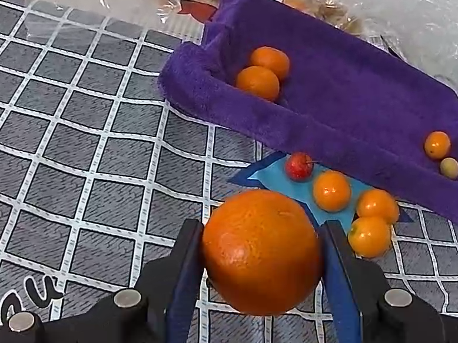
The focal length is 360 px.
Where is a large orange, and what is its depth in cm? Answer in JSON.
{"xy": [262, 256], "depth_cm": 9.4}
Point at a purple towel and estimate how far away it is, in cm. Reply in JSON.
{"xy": [354, 107], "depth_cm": 39.8}
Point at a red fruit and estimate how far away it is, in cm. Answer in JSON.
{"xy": [298, 165], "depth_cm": 28.9}
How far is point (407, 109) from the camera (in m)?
0.446
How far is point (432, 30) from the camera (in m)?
0.516
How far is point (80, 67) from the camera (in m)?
0.290
